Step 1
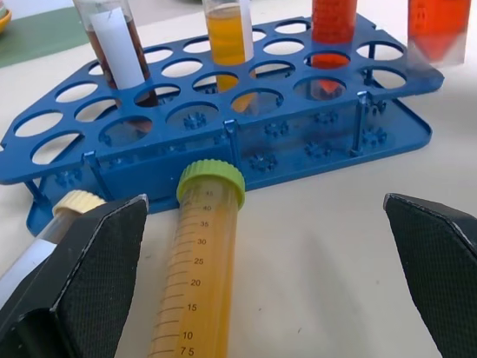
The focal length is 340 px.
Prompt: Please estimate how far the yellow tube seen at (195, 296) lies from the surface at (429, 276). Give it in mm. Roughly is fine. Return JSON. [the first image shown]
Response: {"estimate_mm": 77}

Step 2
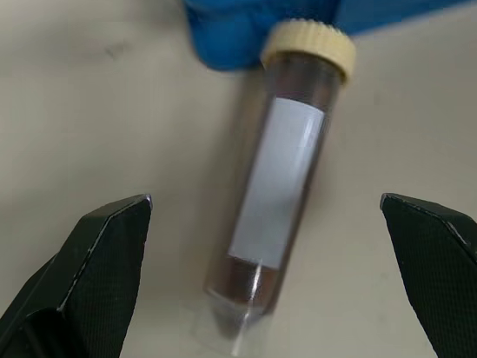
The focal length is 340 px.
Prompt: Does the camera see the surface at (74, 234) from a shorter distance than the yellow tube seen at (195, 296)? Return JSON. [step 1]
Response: {"estimate": true}

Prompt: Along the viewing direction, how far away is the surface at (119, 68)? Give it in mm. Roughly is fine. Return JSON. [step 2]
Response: {"estimate_mm": 154}

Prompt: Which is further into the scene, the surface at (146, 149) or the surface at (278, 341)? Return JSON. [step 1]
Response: {"estimate": "surface at (146, 149)"}

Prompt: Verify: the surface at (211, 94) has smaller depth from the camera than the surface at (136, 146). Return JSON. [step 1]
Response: {"estimate": false}

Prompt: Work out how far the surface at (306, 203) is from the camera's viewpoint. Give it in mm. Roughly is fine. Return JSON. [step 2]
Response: {"estimate_mm": 135}

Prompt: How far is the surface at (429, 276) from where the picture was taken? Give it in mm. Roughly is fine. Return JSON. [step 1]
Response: {"estimate_mm": 80}

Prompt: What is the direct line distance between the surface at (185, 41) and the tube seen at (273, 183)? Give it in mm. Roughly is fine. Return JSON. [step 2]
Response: {"estimate_mm": 81}

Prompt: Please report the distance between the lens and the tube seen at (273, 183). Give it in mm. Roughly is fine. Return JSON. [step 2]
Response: {"estimate_mm": 118}

